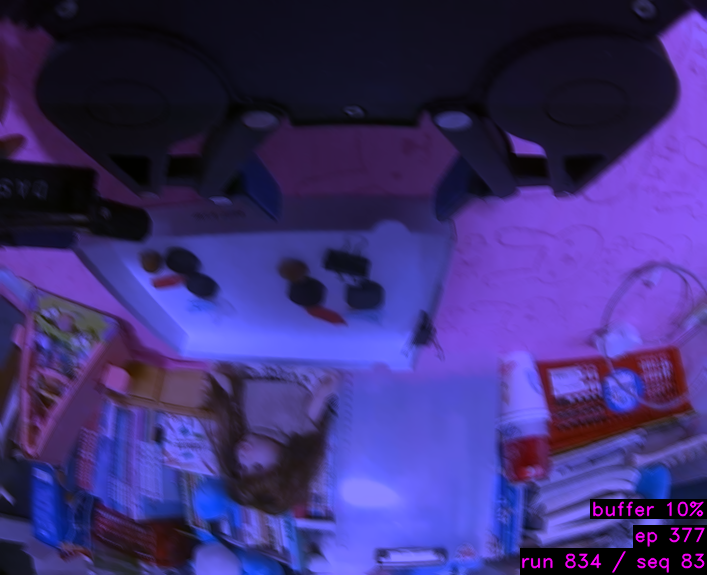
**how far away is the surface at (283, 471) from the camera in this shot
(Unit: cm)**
36.2

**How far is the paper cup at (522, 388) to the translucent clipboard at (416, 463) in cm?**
17.5

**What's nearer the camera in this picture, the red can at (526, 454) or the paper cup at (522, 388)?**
red can

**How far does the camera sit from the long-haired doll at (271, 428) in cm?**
40.7

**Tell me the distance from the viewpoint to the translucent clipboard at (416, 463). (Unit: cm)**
40.1

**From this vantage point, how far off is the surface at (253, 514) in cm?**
46.1

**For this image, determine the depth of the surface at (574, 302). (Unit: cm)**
30.1

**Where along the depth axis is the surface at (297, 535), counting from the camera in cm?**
42.7

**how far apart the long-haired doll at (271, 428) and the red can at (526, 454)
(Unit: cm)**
33.5

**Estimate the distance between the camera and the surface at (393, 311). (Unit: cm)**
32.2

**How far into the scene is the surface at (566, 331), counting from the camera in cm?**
36.3

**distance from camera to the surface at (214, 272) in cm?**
28.5

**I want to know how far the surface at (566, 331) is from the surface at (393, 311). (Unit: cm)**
24.1

